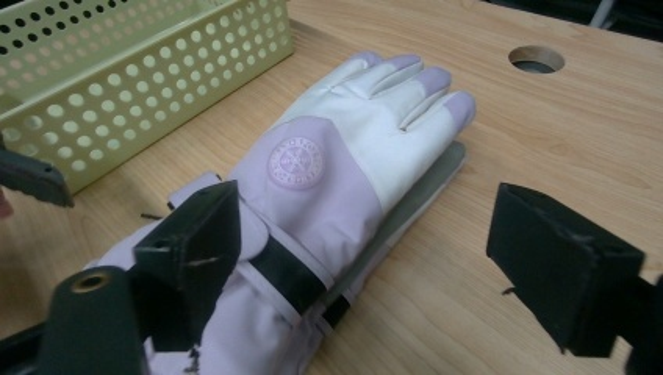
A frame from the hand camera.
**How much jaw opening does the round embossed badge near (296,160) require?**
~0.027m

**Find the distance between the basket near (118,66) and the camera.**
~0.252m

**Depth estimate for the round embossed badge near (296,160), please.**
~0.172m

